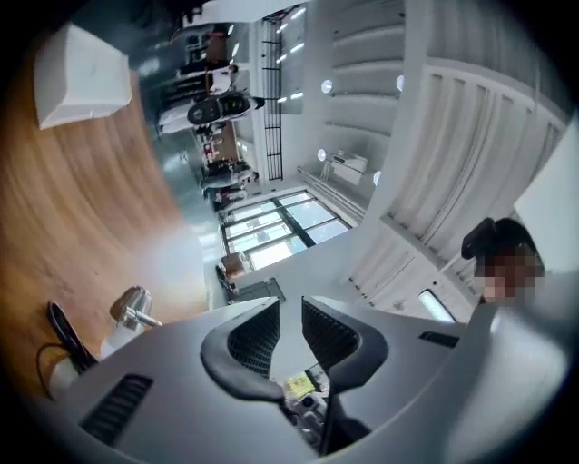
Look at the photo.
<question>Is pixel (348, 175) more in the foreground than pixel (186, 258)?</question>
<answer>no</answer>
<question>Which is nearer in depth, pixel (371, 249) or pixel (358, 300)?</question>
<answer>Pixel (371, 249) is nearer the lens.</answer>
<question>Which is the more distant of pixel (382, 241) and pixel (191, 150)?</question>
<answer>Pixel (191, 150), it's more distant.</answer>
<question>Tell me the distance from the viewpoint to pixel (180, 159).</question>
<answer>It's about 2.12 m away.</answer>
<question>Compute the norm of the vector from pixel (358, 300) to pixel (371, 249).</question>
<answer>The distance is about 1.25 m.</answer>
